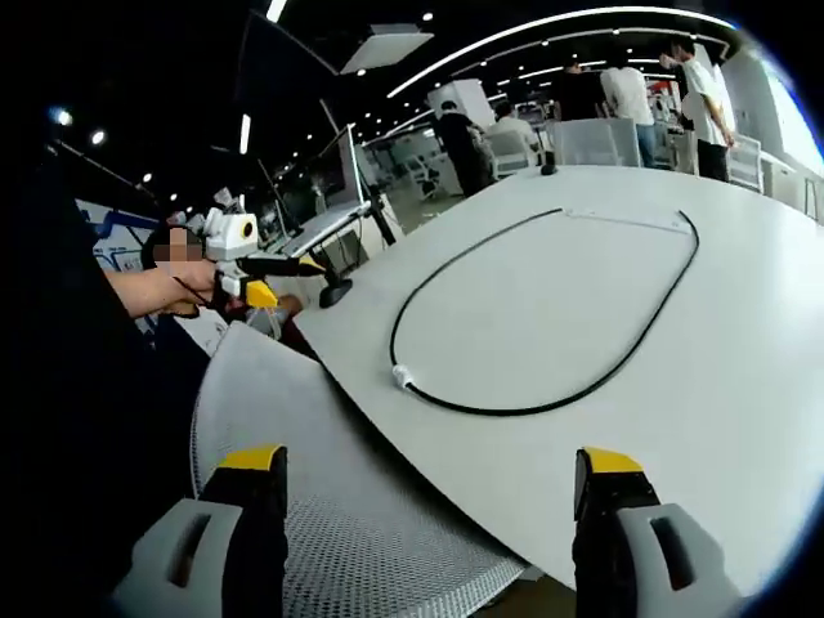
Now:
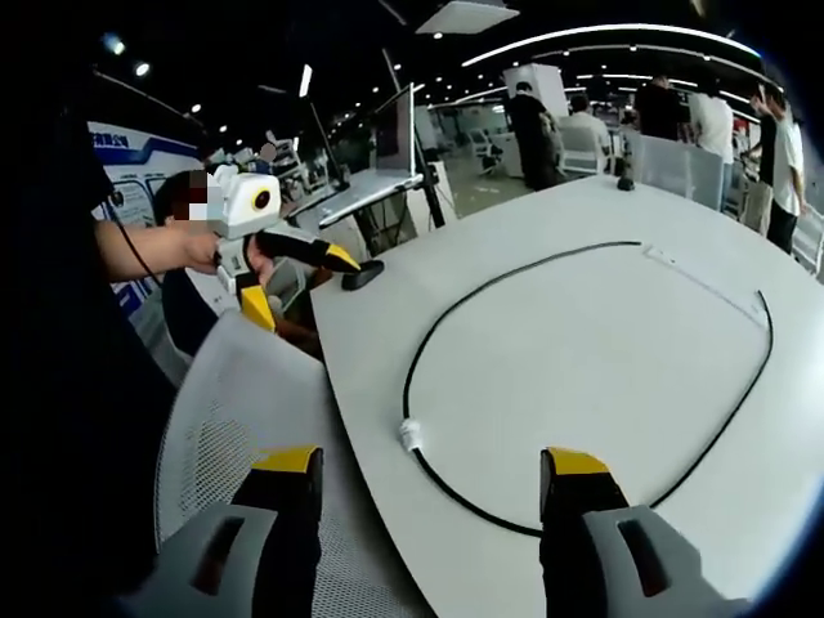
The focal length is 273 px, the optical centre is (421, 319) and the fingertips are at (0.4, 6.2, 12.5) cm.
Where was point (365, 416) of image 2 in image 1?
[362, 381]
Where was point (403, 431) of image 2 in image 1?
[396, 373]
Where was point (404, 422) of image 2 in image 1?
[395, 367]
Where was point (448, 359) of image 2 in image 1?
[420, 324]
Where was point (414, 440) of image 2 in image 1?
[406, 377]
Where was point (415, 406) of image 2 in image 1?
[401, 360]
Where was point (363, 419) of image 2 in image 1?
[361, 383]
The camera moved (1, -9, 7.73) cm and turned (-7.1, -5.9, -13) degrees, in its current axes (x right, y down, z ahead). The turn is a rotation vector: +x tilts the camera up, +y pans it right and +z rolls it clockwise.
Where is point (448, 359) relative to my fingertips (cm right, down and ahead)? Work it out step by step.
In image 1: (420, 324)
Lens distortion: small
With the camera's turn undone = (420, 324) rotated by (7.1, 5.9, 13) degrees = (451, 293)
Disparity in y = 293 - 359 = -66 px
Pixels from centre = 293 - 319 = -26 px
Depth = (focal length × move down - pixels from centre × move ahead) / disparity = (273 × (-9) - (-26) × 7.73) / (-66) = (-2457 - (-200.98)) / (-66) = -2256.02 / (-66) = 34.2 cm
Right of the camera = (x - centre x) × depth / focal length = (448 - 421) × 34.2 / 273 = 3.4 cm
Down from the camera = (y - centre y) × depth / focal length = (359 - 319) × 34.2 / 273 = 5.0 cm
From the fingertips = (right, down, depth) - fingertips = (3.4, 5.0, 34.2) - (0.4, 6.2, 12.5) = (3.0, -1.2, 21.7) cm
Is that point where the fingertips would close? no
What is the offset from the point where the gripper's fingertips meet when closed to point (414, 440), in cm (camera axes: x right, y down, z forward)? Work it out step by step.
In image 1: (406, 377)
Lens distortion: too large to triangulate
Estimated depth ≈ 25.2 cm
Right of the camera ≈ -0.7 cm
Down from the camera ≈ 11.9 cm
From the fingertips = (right, down, depth) - fingertips = (-0.7, 11.9, 25.2) - (0.4, 6.2, 12.5) = (-1.1, 5.7, 12.7) cm
Is that point where the fingertips would close? no
